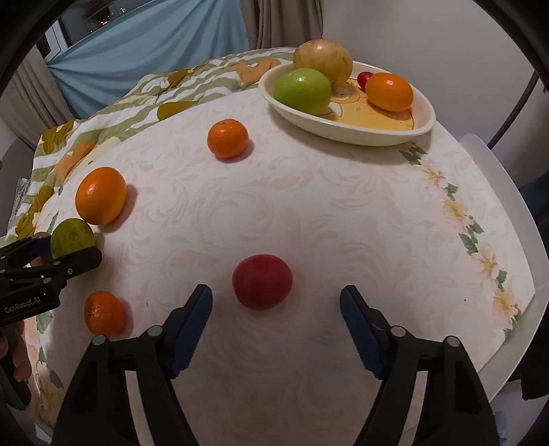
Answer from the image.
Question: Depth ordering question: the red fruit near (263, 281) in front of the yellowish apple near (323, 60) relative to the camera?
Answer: Yes

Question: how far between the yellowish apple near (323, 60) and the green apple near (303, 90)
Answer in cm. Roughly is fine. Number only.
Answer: 7

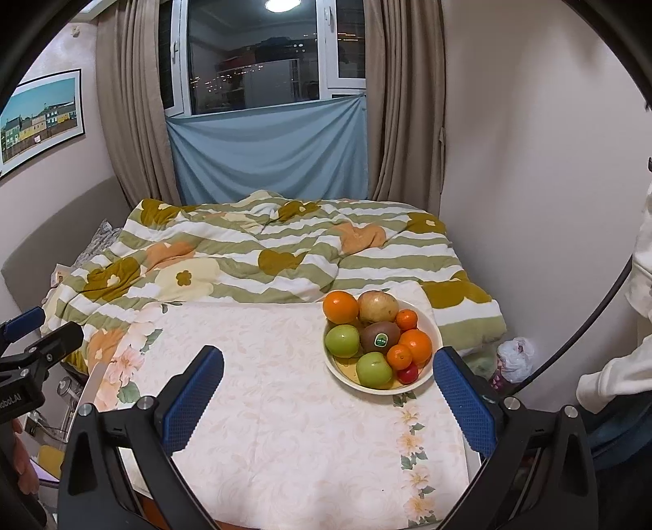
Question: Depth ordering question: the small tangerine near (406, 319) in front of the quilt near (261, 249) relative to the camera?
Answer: Yes

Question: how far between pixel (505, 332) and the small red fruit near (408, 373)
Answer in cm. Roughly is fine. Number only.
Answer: 42

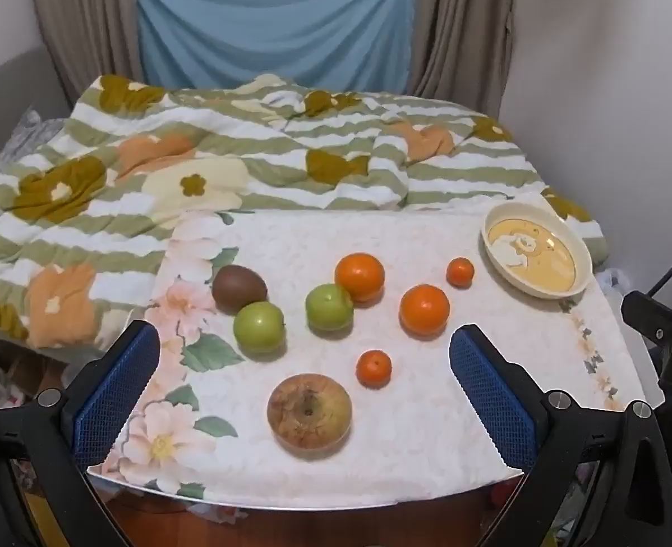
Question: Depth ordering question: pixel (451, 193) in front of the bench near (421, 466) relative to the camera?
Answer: No

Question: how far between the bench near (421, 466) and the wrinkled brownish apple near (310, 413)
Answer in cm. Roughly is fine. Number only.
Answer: 13

